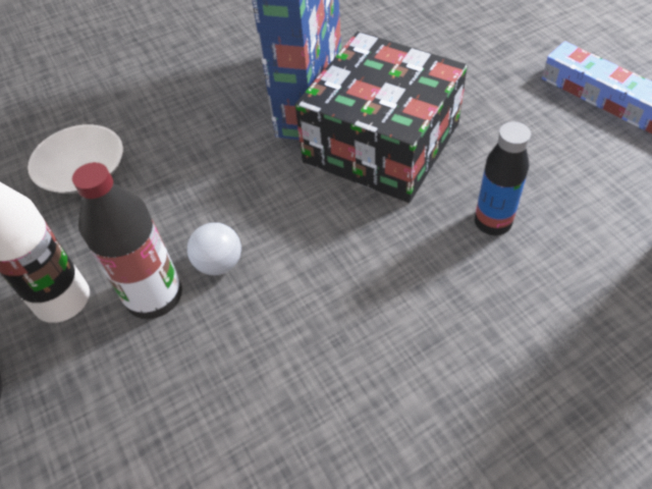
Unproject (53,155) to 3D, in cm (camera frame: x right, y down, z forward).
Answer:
(-34.4, -11.3, 81.3)

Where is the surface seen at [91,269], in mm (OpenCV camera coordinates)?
(-263, 28, 720)

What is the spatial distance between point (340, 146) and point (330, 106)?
0.048 m

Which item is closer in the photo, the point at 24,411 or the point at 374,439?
the point at 374,439

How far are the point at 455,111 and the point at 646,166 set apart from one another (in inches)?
9.58

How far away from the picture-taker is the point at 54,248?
625mm

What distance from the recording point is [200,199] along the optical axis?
77.3 centimetres

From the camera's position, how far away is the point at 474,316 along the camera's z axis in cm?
65.5

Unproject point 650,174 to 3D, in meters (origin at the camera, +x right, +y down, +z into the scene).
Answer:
(0.395, -0.085, 0.754)

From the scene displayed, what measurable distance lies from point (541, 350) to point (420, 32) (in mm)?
537

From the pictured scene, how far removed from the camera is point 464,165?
78.0 cm

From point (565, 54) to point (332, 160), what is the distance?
1.172ft

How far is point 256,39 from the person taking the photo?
95.5 centimetres

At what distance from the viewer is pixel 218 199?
77.1 cm

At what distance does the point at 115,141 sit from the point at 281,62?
0.793 feet

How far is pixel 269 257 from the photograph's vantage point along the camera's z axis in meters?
0.715

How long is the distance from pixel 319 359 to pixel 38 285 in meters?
0.284

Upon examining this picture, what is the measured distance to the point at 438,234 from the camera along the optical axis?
2.361 ft

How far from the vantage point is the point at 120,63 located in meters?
0.937
